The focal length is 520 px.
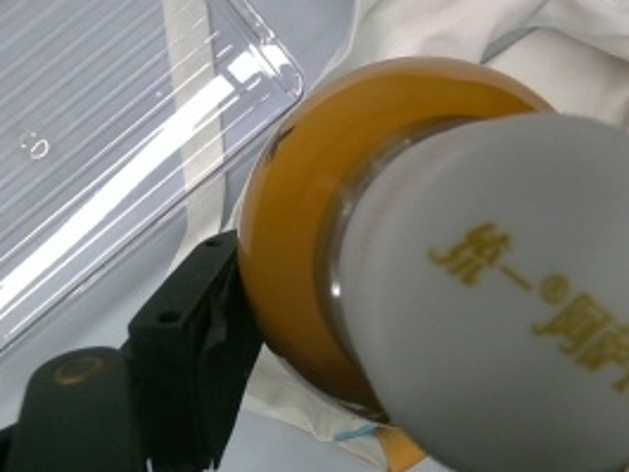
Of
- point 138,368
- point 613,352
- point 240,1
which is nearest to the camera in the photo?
point 613,352

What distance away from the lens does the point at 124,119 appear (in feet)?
0.95

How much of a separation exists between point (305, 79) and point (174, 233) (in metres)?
0.12

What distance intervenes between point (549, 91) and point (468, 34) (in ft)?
0.34

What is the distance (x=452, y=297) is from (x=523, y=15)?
23.2cm

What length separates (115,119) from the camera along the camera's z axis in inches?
11.44

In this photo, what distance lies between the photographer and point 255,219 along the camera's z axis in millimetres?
80

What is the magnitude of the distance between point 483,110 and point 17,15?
289mm

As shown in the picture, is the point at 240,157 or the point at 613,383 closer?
the point at 613,383

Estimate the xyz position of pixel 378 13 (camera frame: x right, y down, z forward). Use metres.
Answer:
(0.030, -0.105, 0.238)

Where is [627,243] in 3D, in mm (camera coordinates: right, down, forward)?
(30, 1, 46)

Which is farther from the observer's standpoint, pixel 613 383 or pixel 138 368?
pixel 138 368

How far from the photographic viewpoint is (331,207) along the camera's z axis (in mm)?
73

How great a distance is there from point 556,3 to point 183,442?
269 millimetres

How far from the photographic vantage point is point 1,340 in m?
0.31

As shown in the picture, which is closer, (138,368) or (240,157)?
(138,368)

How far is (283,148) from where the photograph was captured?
0.08 metres

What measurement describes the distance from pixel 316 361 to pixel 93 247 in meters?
0.26

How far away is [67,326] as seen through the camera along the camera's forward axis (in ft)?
1.01

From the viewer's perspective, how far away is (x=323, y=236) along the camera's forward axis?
0.07 meters

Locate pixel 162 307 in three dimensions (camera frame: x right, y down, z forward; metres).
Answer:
(-0.022, 0.010, 0.077)

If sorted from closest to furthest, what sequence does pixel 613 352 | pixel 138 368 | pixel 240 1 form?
pixel 613 352, pixel 138 368, pixel 240 1

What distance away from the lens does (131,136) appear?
0.959ft
